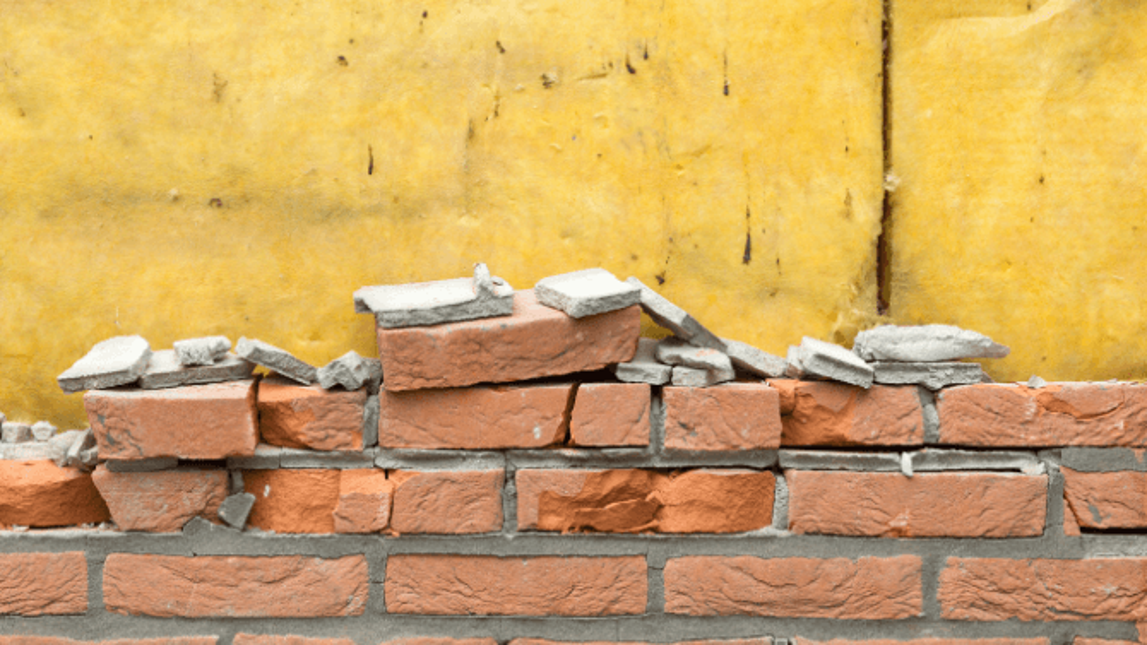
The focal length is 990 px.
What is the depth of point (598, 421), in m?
0.778
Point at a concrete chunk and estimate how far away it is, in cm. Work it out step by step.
Location: (925, 344)
Edge pixels: (855, 343), (1009, 349)
Apparent size = sqrt((1009 - 855)^2 + (349 - 343)^2) = 154 px
Actual size ≈ 12.3 cm
Depth = focal length * actual size / apparent size = 990 * 12.3 / 154 = 79.1 cm
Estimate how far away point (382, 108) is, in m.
0.815
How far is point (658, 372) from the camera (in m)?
0.775
